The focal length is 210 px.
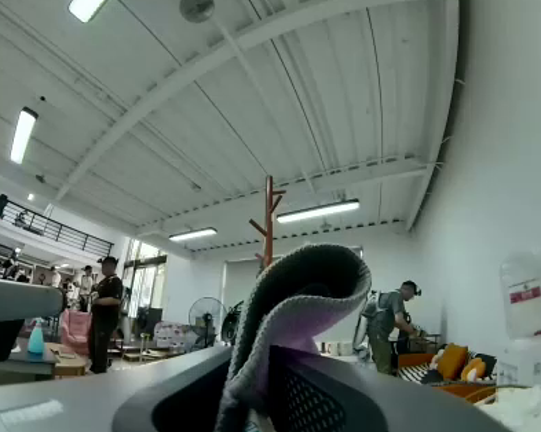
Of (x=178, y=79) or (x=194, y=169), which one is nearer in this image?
(x=178, y=79)

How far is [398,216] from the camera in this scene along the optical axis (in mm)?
3703

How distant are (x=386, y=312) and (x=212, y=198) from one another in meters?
2.98

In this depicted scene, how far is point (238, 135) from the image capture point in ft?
7.17

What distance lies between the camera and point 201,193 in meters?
3.15

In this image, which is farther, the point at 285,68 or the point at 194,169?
the point at 194,169

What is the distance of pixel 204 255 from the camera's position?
5.05m

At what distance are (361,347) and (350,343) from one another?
220 millimetres

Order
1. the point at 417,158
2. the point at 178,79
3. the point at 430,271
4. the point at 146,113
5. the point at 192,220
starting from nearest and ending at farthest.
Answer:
1. the point at 178,79
2. the point at 146,113
3. the point at 417,158
4. the point at 430,271
5. the point at 192,220

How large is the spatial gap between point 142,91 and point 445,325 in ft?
14.38

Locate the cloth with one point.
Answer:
(291, 295)

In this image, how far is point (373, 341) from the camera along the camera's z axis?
2133 mm

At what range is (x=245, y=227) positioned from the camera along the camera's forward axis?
13.900 ft

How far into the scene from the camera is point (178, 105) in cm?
179.9

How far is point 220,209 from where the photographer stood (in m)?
3.36

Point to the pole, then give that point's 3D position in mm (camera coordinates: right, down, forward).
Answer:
(269, 212), at (-6, -16, 902)

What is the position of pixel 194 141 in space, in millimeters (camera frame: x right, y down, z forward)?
(-828, -854, 2219)

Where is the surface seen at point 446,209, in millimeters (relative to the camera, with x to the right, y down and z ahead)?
(2197, -144, 2216)

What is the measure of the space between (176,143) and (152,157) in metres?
0.46
